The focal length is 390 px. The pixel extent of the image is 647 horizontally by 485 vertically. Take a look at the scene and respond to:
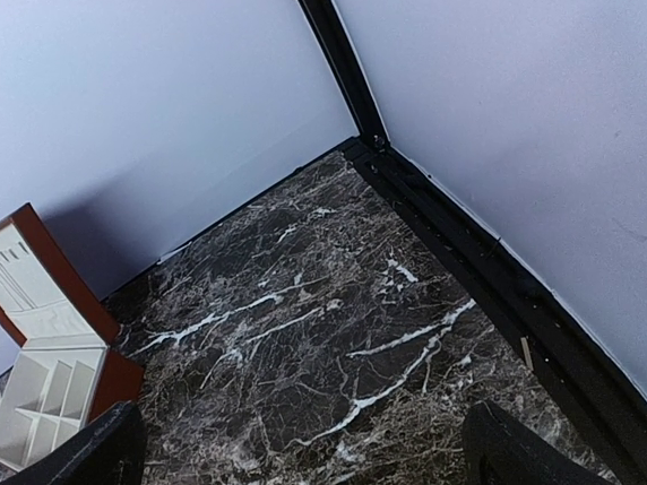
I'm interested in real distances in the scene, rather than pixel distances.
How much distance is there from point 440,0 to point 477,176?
179 millimetres

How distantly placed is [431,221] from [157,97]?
0.350 m

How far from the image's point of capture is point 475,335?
289 millimetres

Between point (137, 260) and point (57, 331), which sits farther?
point (137, 260)

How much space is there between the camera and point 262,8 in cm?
39.9

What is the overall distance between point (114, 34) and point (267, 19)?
182mm

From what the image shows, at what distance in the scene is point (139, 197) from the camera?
0.481m

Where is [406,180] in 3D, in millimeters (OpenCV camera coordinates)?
(104, -77, 474)

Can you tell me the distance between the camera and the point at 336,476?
26.0cm

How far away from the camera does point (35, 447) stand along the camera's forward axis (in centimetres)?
34.1

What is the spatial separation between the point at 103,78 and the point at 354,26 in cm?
30.1

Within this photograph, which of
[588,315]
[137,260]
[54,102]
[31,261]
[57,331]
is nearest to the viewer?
[588,315]

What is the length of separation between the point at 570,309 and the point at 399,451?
0.656 feet

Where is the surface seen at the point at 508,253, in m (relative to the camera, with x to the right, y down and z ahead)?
(0.191, 0.012, 0.371)

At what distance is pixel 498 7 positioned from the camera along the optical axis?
7.40 inches

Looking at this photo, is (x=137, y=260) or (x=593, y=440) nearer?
(x=593, y=440)

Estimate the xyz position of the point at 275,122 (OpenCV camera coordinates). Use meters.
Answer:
(-0.063, -0.159, 0.496)

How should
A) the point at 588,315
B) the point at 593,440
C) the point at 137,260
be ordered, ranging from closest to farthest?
1. the point at 593,440
2. the point at 588,315
3. the point at 137,260

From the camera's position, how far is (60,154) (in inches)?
15.76

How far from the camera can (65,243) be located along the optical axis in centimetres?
47.0

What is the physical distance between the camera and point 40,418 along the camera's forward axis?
14.27 inches

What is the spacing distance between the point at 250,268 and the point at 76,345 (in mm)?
235

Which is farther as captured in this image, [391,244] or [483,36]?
[391,244]
